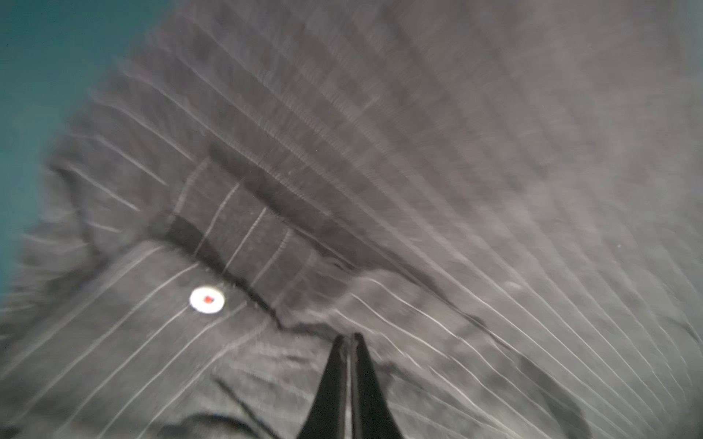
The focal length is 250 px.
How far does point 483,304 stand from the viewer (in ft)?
0.481

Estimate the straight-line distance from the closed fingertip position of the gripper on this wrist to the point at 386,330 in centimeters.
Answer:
4.6

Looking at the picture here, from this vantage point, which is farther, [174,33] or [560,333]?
[560,333]

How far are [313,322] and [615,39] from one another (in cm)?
19.5

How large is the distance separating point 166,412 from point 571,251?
0.235m

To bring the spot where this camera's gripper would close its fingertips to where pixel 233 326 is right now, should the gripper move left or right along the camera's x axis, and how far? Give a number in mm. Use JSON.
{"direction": "left", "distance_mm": 51}

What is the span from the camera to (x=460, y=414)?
16.9 centimetres

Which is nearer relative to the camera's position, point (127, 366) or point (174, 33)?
point (174, 33)

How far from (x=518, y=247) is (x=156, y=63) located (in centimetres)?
18.2

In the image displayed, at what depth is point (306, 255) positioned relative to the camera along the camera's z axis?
0.361ft

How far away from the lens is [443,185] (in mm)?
117

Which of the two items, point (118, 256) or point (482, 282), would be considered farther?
point (482, 282)

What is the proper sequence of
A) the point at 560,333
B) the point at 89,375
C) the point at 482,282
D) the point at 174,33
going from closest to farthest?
1. the point at 174,33
2. the point at 89,375
3. the point at 482,282
4. the point at 560,333

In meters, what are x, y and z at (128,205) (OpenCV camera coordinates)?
(-0.079, -0.003, 0.088)

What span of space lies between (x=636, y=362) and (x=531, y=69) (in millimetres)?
270

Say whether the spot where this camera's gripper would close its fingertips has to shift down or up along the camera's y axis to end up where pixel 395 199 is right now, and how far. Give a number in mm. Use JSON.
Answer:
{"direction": "up", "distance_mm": 57}

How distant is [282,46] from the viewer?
0.086 m

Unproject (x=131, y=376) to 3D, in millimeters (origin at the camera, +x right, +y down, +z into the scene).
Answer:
(-92, 64, 104)

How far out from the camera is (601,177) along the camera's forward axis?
14.1cm

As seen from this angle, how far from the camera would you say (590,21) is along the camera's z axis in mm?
112

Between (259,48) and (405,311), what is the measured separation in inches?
5.09

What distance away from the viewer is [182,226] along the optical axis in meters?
0.094

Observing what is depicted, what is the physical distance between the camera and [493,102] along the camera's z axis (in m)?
0.111

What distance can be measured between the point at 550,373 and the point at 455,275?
13.4 centimetres

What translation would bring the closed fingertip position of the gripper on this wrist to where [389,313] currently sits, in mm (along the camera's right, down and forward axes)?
(22, -1, 37)

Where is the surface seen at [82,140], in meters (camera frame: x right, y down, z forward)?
(-0.086, -0.022, 0.079)

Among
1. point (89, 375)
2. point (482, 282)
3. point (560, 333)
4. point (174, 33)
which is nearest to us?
point (174, 33)
